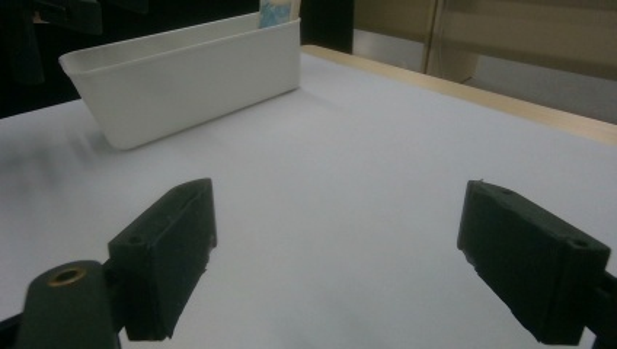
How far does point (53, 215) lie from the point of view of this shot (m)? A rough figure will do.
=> approx. 0.28 metres
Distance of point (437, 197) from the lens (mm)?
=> approx. 270 millimetres
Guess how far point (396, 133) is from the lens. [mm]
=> approx. 356 millimetres
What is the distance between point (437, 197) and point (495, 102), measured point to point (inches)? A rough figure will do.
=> approx. 10 inches
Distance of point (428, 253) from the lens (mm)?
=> approx. 224 millimetres
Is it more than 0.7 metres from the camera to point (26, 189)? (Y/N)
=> N
